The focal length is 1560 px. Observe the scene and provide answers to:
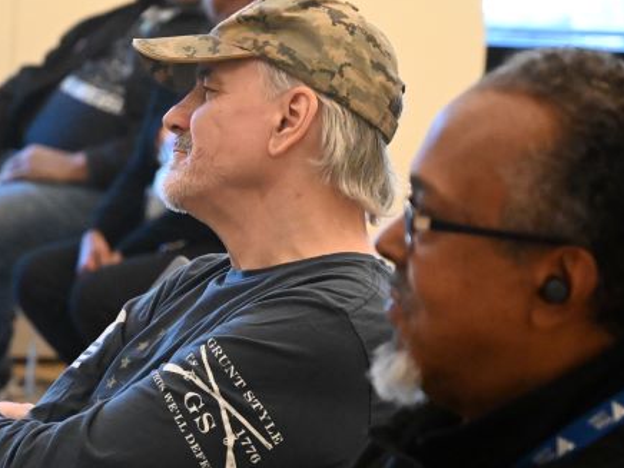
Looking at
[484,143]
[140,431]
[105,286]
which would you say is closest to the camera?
[484,143]

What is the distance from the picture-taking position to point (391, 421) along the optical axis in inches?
48.5

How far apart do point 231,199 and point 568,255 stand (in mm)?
733

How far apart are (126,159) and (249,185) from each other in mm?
2431

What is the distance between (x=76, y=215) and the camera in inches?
165

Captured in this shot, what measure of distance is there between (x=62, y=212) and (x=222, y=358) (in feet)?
8.79

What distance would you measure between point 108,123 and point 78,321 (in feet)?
2.56

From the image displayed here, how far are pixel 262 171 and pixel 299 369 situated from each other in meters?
0.29

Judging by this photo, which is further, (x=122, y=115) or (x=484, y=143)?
(x=122, y=115)

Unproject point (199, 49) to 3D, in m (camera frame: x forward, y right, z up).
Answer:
(1.82, -0.13, 0.22)

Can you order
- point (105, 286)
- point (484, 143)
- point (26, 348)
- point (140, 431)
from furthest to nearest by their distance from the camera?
point (26, 348) → point (105, 286) → point (140, 431) → point (484, 143)

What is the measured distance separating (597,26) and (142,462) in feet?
14.9

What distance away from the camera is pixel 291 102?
5.87ft

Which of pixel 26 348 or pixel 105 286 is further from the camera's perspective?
pixel 26 348

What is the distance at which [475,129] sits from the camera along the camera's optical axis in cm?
116

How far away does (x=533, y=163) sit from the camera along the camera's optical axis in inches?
44.3

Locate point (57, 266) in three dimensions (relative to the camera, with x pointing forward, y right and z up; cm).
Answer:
(399, -65, -8)

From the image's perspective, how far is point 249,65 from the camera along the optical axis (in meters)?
1.81

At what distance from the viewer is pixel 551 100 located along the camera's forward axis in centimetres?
113

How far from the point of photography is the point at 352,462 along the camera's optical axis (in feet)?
4.28

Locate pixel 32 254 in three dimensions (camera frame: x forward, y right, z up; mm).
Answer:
(4043, -732, -52)

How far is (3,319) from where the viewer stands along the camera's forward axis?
4255mm

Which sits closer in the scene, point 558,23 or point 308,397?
point 308,397
